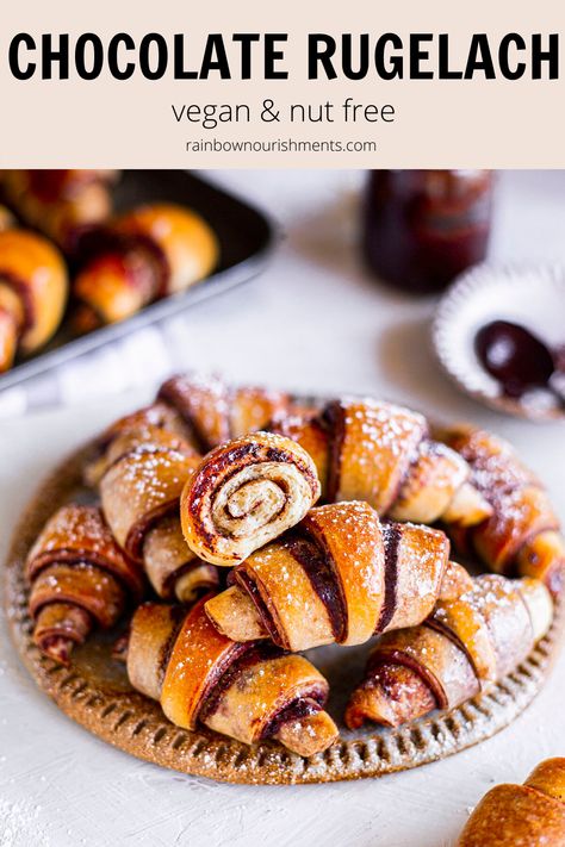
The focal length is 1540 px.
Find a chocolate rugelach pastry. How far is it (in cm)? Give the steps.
Location: (335, 581)
Edges: (206, 610), (447, 553)
Size in the image = sqrt((447 - 206)**2 + (610 - 553)**2) = 248 px
Physical size ~ 8.6 cm
Depth = focal length * physical size / size in the image = 1540 * 8.6 / 248 = 53.4 cm
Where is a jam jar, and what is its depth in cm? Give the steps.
Location: (426, 225)
Edges: (366, 259), (492, 186)
Size in the image = sqrt((492 - 366)**2 + (259 - 186)**2) = 146 px
Physical size ~ 7.2 cm
Depth = focal length * physical size / size in the image = 1540 * 7.2 / 146 = 75.9 cm
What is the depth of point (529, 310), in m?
0.74
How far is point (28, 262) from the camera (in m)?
0.74
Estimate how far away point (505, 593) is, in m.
0.57
